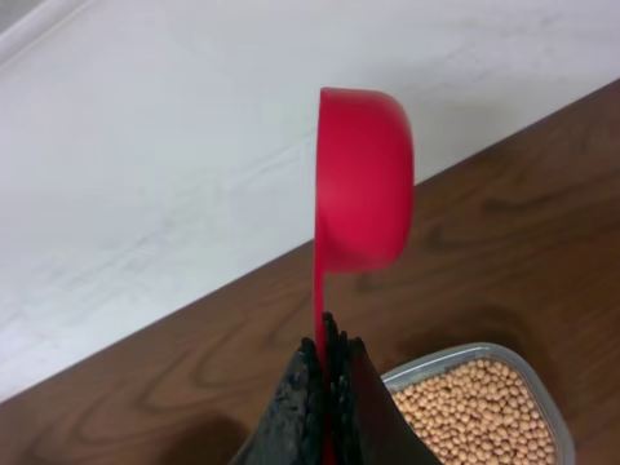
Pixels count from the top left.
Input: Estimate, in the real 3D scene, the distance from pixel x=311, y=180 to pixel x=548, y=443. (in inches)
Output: 12.6
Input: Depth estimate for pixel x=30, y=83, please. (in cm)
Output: 31.5
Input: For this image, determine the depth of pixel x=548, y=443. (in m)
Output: 0.299
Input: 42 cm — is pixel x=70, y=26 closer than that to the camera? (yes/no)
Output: Yes.
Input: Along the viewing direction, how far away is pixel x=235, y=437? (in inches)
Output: 18.4
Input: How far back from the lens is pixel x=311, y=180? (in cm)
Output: 46.7
